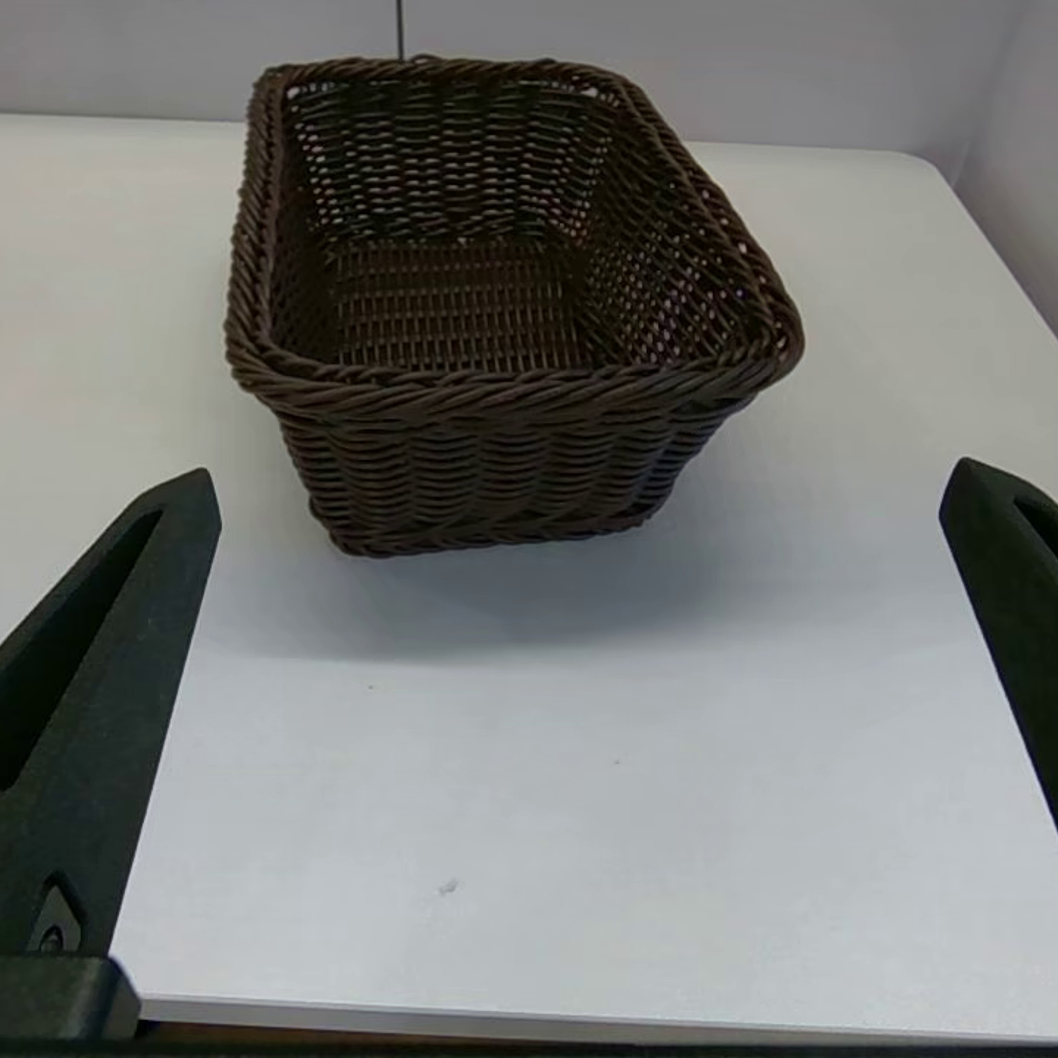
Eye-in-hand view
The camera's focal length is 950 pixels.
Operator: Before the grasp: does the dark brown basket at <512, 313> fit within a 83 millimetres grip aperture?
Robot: nope
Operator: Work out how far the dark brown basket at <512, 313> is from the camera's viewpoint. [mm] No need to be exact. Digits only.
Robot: 500
